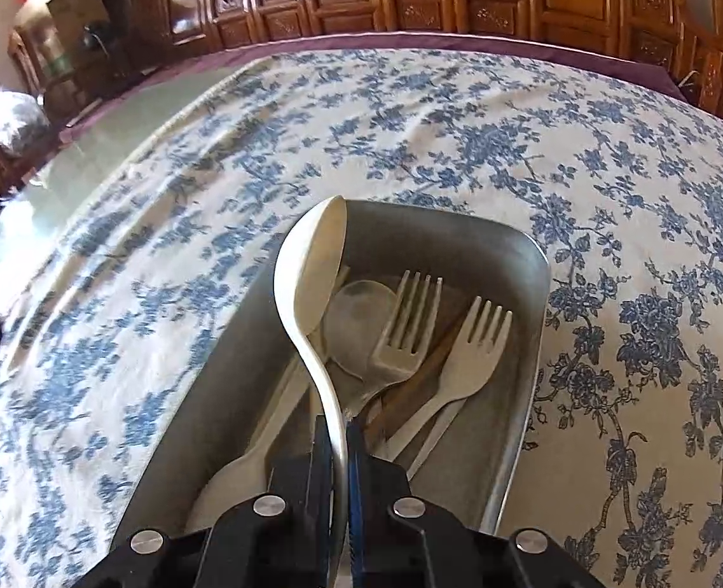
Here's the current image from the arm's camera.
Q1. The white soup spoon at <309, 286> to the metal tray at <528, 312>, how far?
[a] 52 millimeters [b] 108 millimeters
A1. [b]

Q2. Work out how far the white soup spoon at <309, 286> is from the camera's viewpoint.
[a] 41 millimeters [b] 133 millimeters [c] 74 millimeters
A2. [b]

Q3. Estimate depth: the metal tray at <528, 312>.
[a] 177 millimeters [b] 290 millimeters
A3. [a]

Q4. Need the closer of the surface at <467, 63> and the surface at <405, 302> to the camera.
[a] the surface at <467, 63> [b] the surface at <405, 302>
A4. [b]

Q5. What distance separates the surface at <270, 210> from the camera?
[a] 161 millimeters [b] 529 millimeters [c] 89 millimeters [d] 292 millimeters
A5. [d]

